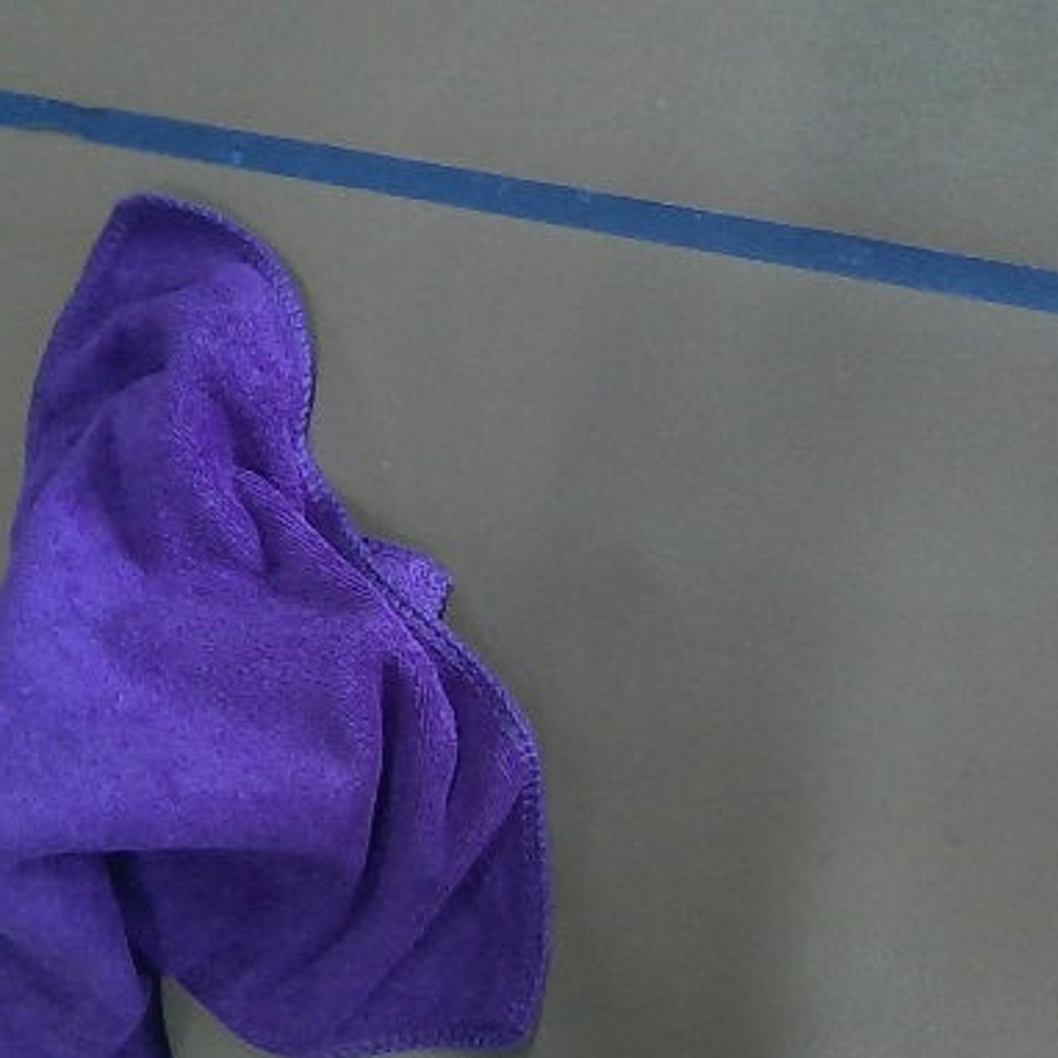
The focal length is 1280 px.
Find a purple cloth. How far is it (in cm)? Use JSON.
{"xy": [250, 782], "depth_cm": 29.0}
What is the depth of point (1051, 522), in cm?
31.5
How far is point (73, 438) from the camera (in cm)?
35.0
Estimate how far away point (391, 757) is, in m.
0.322
